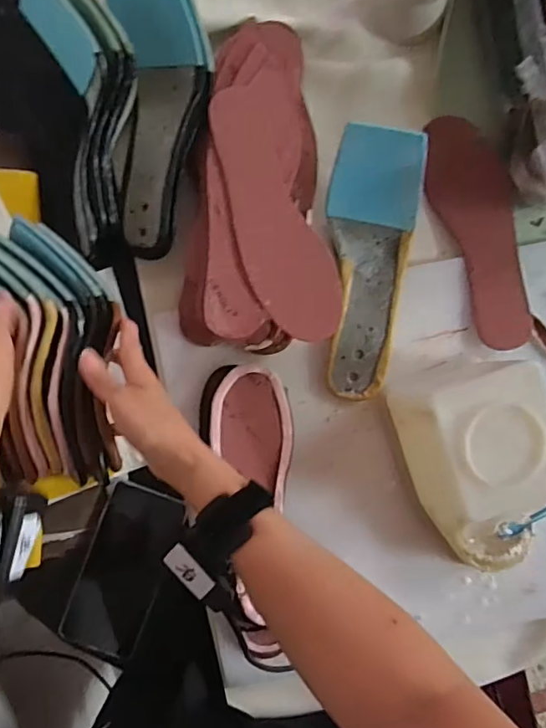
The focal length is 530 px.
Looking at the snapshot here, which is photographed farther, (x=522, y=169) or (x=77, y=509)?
(x=522, y=169)

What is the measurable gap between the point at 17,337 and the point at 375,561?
1.293 feet

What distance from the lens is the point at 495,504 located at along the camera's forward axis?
0.444 meters

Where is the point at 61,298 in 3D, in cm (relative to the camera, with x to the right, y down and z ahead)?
(-17.7, -5.4, 43.5)

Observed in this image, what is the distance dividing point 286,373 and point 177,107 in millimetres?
265

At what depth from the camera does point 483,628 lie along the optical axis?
1.770ft

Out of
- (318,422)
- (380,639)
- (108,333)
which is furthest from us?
(318,422)

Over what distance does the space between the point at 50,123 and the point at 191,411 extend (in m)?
0.306

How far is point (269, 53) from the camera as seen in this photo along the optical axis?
512 mm

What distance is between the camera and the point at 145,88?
1.698 ft

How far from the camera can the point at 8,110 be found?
50.7 centimetres

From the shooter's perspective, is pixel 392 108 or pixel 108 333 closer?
pixel 108 333

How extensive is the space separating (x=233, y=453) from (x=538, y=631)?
0.367 m

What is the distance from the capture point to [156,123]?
50.1cm

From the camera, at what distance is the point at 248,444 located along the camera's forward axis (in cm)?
48.9

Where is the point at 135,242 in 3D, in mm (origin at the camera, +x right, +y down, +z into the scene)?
(-130, -113, 500)

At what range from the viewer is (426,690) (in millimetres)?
287

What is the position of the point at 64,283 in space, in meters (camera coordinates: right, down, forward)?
(-0.173, -0.066, 0.433)

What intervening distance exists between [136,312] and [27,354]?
0.116 metres

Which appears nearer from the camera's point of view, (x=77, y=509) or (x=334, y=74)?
(x=77, y=509)

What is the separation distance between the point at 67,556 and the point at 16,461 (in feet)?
0.385

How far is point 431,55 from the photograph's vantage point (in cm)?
55.3

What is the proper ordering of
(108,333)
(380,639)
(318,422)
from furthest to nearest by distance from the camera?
(318,422), (108,333), (380,639)
